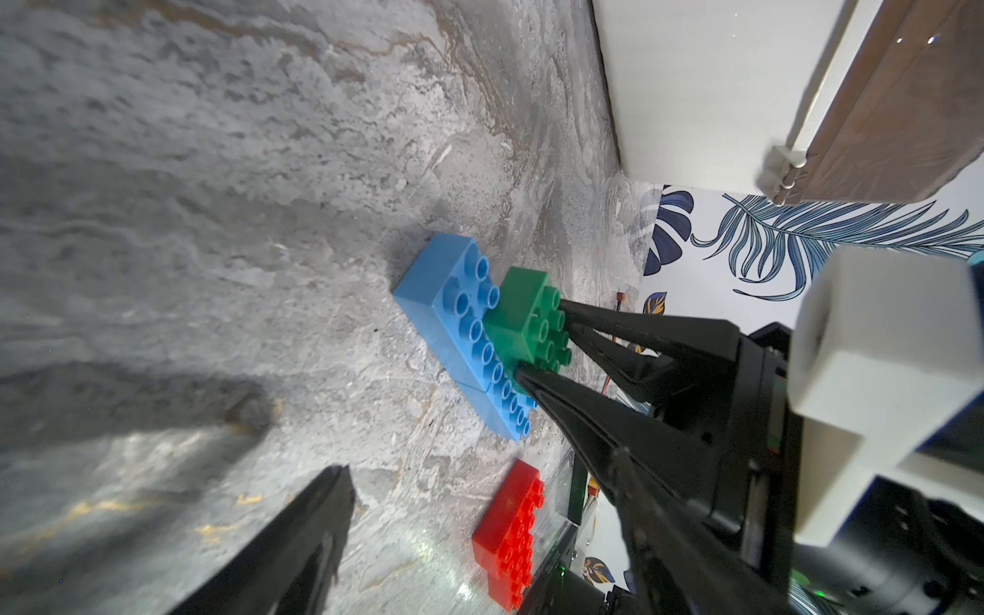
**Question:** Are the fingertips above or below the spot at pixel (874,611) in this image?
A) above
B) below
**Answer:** A)

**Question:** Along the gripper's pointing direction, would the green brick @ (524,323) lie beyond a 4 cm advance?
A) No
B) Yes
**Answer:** B)

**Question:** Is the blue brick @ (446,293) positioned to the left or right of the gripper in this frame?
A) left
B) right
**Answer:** A)

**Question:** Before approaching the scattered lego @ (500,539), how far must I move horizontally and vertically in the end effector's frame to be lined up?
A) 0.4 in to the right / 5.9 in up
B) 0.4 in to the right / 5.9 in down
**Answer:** B)

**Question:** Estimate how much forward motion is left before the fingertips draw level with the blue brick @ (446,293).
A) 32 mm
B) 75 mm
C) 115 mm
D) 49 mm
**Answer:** D)

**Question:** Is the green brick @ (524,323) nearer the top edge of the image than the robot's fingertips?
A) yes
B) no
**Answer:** A)

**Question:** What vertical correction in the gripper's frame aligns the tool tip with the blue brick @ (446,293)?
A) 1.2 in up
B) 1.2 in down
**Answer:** A)

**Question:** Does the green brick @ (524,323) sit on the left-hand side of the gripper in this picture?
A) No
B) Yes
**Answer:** A)

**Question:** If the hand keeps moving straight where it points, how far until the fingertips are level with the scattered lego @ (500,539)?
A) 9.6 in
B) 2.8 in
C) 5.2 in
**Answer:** B)

